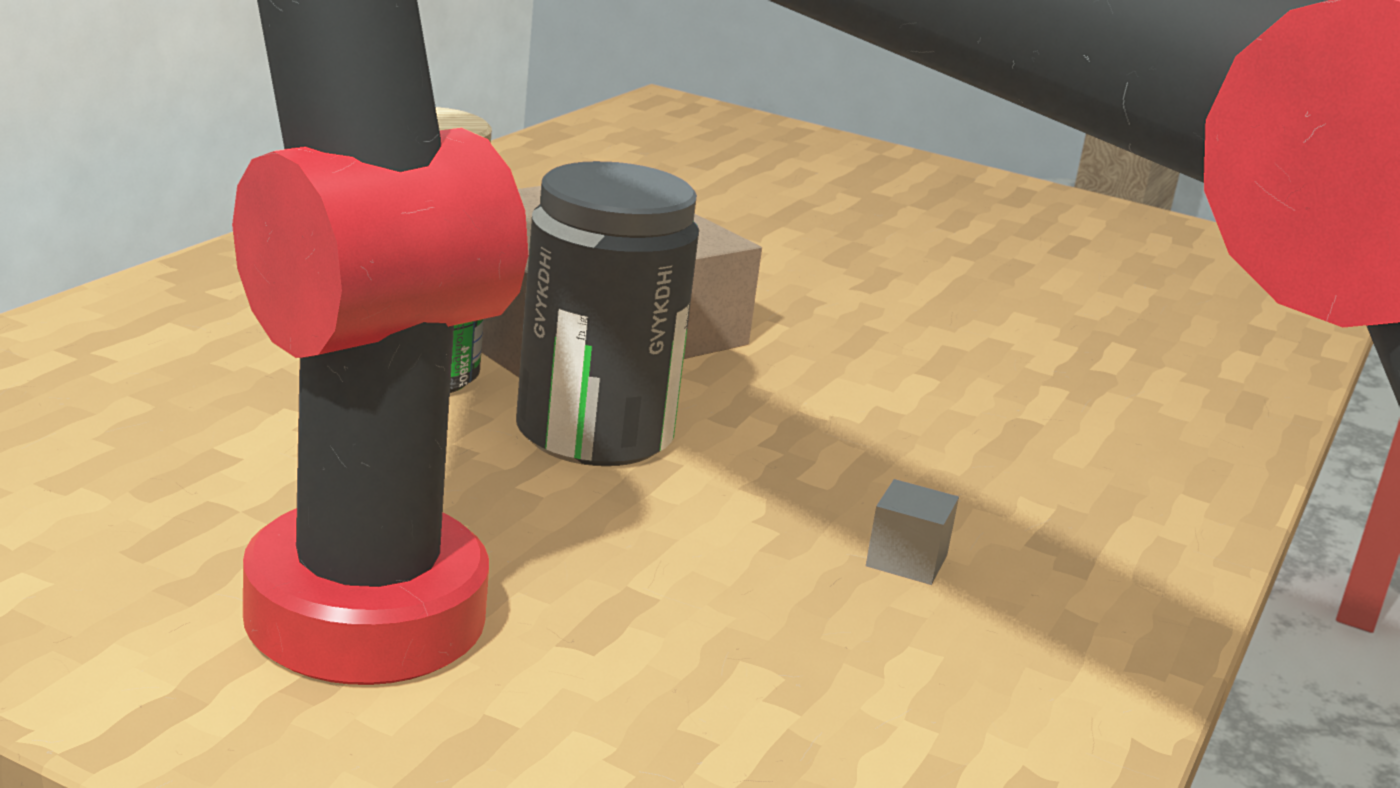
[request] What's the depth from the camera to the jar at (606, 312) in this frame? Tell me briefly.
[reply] Somewhere near 828 mm.
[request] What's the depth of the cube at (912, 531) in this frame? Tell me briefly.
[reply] Somewhere near 791 mm.
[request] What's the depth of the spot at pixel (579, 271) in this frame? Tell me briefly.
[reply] Somewhere near 822 mm.
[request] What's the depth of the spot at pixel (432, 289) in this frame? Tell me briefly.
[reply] Somewhere near 623 mm.
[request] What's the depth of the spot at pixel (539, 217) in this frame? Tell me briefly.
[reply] Somewhere near 838 mm.
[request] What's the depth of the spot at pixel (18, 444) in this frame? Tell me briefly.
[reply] Somewhere near 819 mm.
